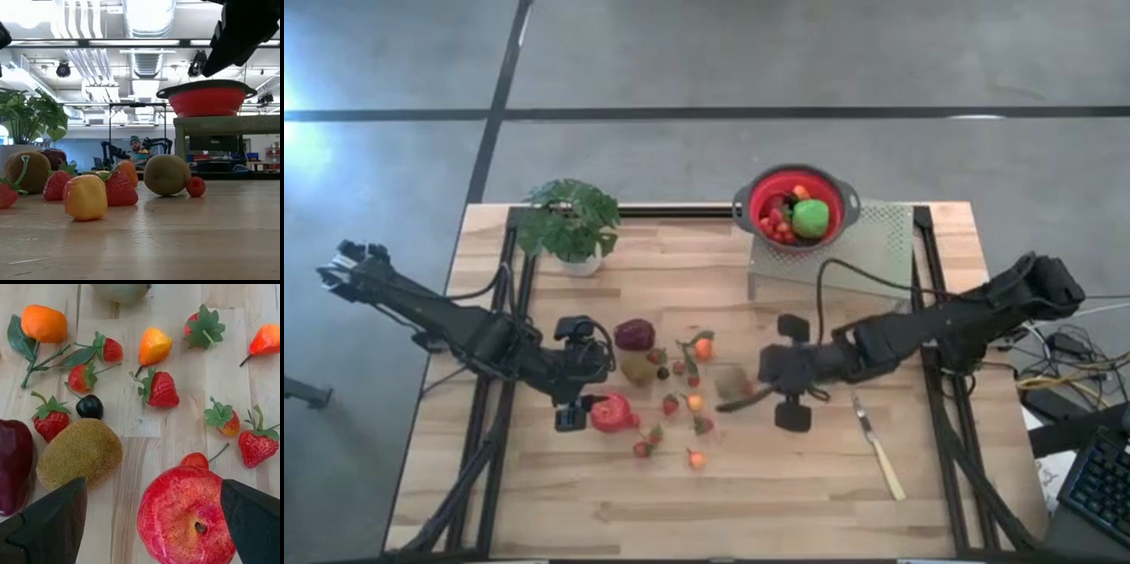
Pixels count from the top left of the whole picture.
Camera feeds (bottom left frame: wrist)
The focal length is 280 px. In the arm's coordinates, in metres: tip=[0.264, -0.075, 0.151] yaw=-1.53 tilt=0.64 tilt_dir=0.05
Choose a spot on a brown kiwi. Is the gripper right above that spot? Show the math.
Brown kiwi: pixel (81, 452)
Going straight down, the gripper lands at: (145, 505)
Gap right in the picture ≈ -0.047 m
Gap up in the picture ≈ 0.040 m
Picture right, in the arm's axes = (cos(yaw), sin(yaw)) = (cos(-1.53), sin(-1.53)) = (0.041, -0.999)
Picture up, in the arm's axes = (-sin(yaw), cos(yaw)) = (0.999, 0.041)
Move = gap right × picture right + gap up × picture up = -0.047 × (0.041, -0.999) + 0.040 × (0.999, 0.041) = (0.038, 0.049) m
New position = tip + move = (0.264, -0.075) + (0.038, 0.049) = (0.302, -0.026) m
Length of the move = √(0.038² + 0.049²) = 0.062 m
Lined up (within 0.02 m)? 0.062 ≥ 0.02, so no
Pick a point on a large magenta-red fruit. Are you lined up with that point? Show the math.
Large magenta-red fruit: pixel (185, 520)
Going straight down, the gripper lands at: (145, 505)
Gap right in the picture ≈ 0.027 m
Gap up in the picture ≈ -0.010 m
Picture right, in the arm's axes = (cos(yaw), sin(yaw)) = (cos(-1.53), sin(-1.53)) = (0.041, -0.999)
Picture up, in the arm's axes = (-sin(yaw), cos(yaw)) = (0.999, 0.041)
Move = gap right × picture right + gap up × picture up = 0.027 × (0.041, -0.999) + (-0.010) × (0.999, 0.041) = (-0.009, -0.027) m
New position = tip + move = (0.264, -0.075) + (-0.009, -0.027) = (0.255, -0.102) m
Length of the move = √((-0.009)² + (-0.027)²) = 0.028 m
Lined up (within 0.02 m)? 0.028 ≥ 0.02, so no
